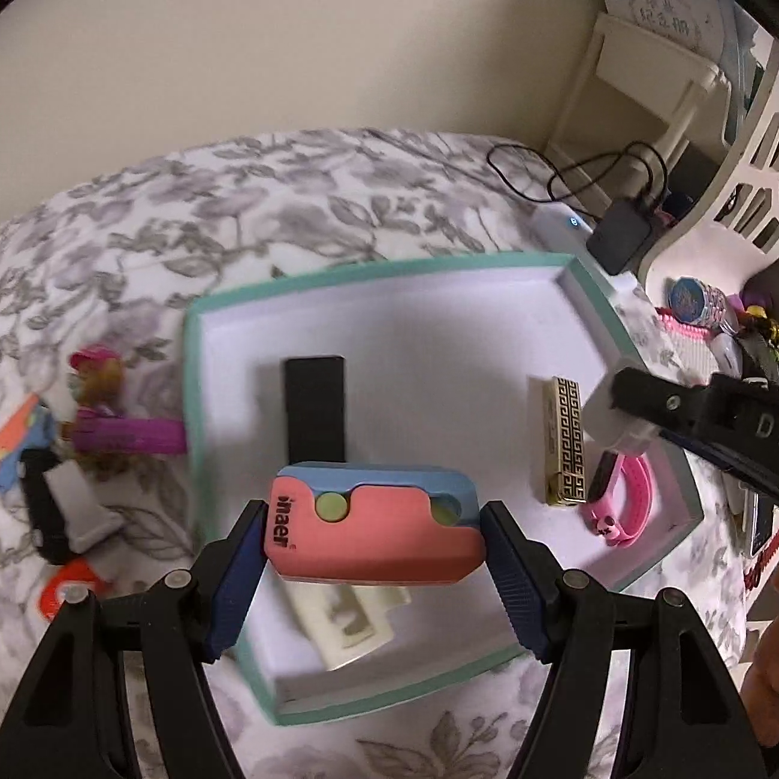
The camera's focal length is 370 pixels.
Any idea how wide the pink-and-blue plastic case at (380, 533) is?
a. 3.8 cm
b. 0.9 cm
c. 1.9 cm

a. 3.8 cm

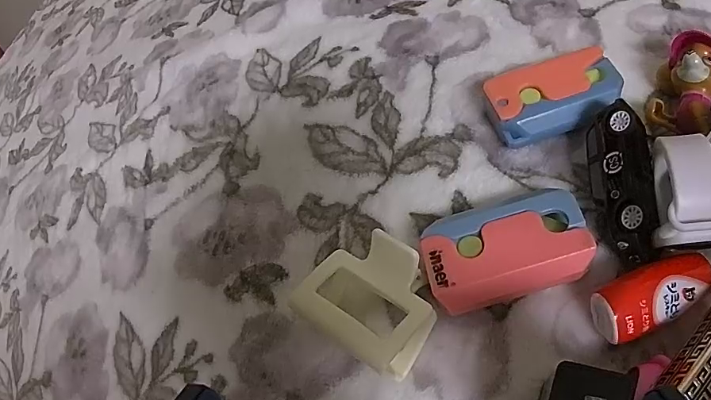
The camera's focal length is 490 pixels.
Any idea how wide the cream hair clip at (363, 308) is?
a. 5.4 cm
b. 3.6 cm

a. 5.4 cm

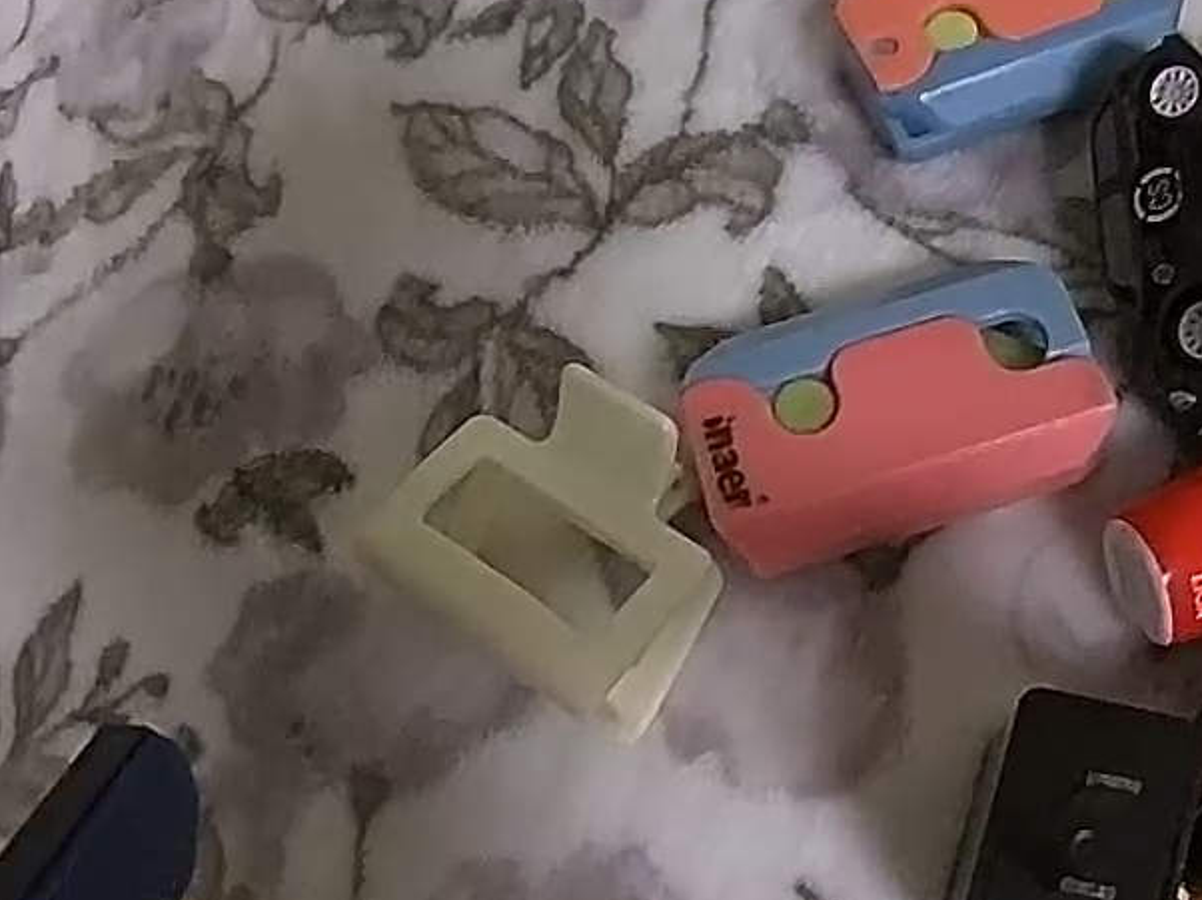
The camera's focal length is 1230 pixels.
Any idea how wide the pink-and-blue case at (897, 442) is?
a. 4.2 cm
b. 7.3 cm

a. 4.2 cm

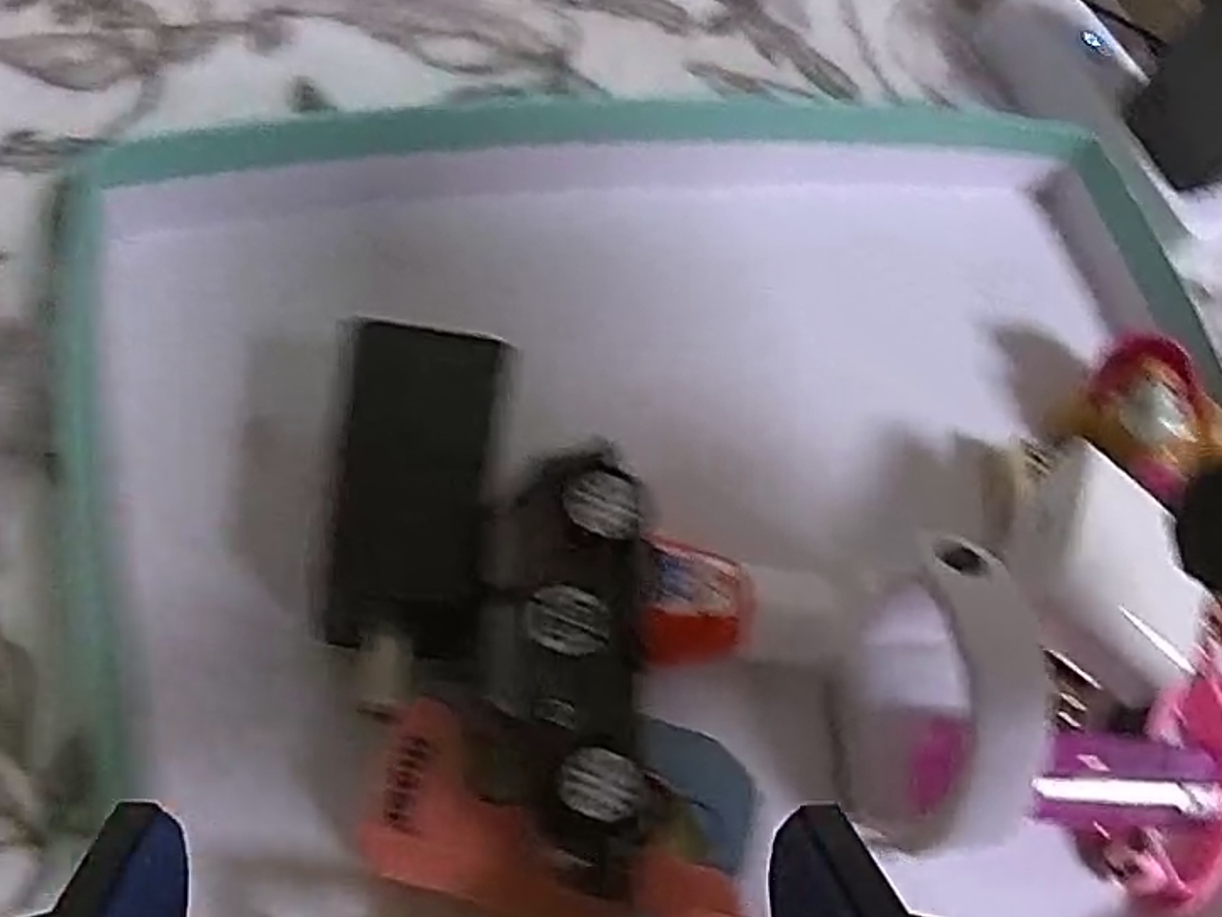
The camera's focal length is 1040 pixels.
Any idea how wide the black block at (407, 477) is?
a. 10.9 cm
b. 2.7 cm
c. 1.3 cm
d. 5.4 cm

b. 2.7 cm

